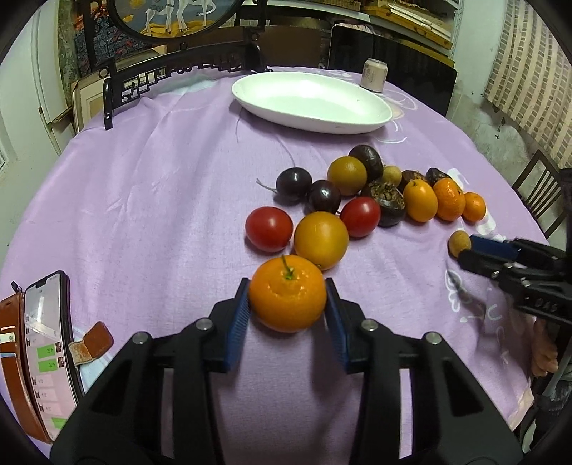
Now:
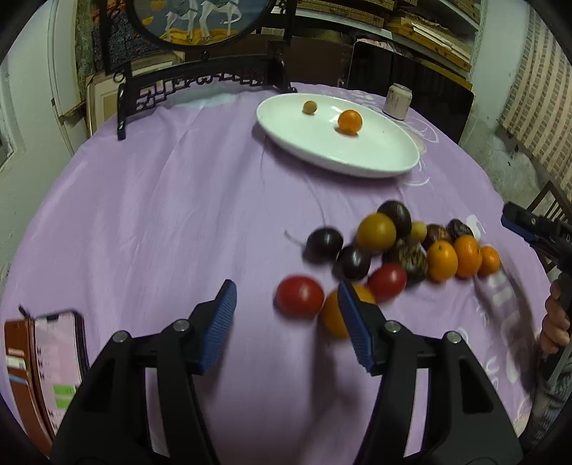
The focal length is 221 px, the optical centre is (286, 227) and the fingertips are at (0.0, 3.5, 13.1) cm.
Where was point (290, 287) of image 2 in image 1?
[258, 217]
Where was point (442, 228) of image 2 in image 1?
[419, 173]
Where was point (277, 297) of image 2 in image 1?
[247, 228]
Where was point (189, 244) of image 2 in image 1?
[169, 196]
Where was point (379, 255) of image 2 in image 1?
[351, 196]
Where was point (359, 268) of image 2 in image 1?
[328, 200]
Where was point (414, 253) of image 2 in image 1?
[387, 188]
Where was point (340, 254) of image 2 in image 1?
[308, 190]
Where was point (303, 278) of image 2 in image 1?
[271, 209]
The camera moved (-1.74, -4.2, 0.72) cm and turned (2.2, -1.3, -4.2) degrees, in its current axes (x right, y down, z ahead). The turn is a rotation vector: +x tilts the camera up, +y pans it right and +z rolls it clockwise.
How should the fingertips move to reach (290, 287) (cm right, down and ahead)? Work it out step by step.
Match in image 1: (258, 217)
Lens distortion: small
Corrected for the turn = (258, 217) rotated by (-2.2, 1.3, 4.2) degrees = (264, 224)
Disparity in y = 224 - 287 = -63 px
Pixels from centre = 224 - 227 = -3 px
Depth = (focal length × move down - pixels from centre × move ahead) / disparity = (221 × (-4.2) - (-3) × 0.72) / (-63) = (-928.2 - (-2.16)) / (-63) = -926.04 / (-63) = 14.7 cm
Right of the camera = (x - centre x) × depth / focal length = (290 - 286) × 14.7 / 221 = 0.3 cm
Down from the camera = (y - centre y) × depth / focal length = (287 - 227) × 14.7 / 221 = 4.0 cm
Offset = (right, down, depth) - fingertips = (0.3, 4.0, 14.7) - (0.0, 3.5, 13.1) = (0.3, 0.5, 1.6) cm
Is that point where the fingertips would close? maybe
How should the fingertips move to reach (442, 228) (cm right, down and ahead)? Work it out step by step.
Match in image 1: (419, 173)
Lens distortion: too large to triangulate
Estimated depth ≈ 19.9 cm
Right of the camera ≈ 17.3 cm
Down from the camera ≈ 0.1 cm
Offset = (right, down, depth) - fingertips = (17.3, 0.1, 19.9) - (0.0, 3.5, 13.1) = (17.3, -3.4, 6.8) cm
Is that point where the fingertips would close? no
